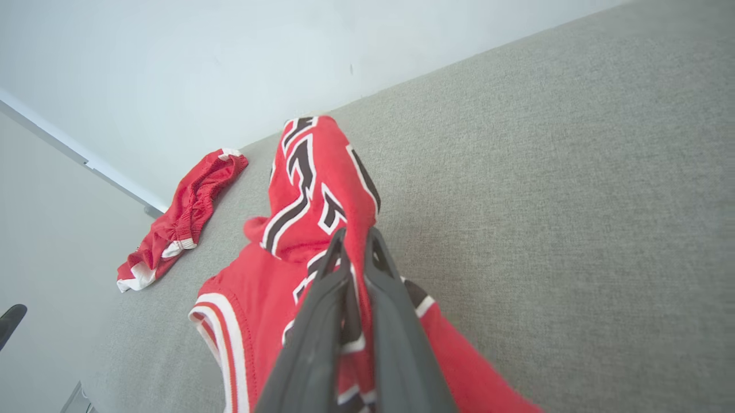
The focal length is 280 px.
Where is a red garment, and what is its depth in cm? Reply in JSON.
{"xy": [172, 237], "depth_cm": 35.2}
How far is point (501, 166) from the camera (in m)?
0.183
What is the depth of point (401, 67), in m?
0.471
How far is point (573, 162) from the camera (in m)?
0.158
